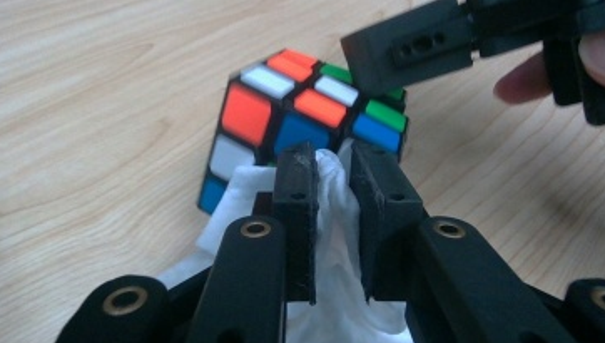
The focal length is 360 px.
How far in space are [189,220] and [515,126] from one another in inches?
7.41

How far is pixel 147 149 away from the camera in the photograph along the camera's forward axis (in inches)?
7.10

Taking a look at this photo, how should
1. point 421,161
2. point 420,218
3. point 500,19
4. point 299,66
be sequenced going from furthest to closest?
point 421,161
point 299,66
point 500,19
point 420,218

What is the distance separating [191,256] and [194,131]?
0.227 feet

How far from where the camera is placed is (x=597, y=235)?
6.94 inches

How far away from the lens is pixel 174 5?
24.8 cm

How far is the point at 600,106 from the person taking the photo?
110mm

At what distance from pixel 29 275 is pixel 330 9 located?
0.237 meters

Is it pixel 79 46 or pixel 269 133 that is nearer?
pixel 269 133

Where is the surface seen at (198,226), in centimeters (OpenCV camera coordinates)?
(-4.6, 2.4, 16.1)

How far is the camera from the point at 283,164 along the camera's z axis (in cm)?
8.8

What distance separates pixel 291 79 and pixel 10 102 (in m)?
0.167

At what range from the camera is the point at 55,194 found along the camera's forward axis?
0.163 metres

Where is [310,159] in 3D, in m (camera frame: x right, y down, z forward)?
(0.002, -0.003, 0.091)

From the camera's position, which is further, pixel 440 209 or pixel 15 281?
pixel 440 209

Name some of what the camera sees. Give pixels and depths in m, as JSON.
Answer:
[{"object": "colour-stickered puzzle cube", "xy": [278, 117], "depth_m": 0.105}, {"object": "crumpled white wipe", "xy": [231, 199], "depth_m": 0.110}]

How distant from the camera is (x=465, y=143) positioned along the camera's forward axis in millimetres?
202

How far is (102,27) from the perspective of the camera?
0.229m
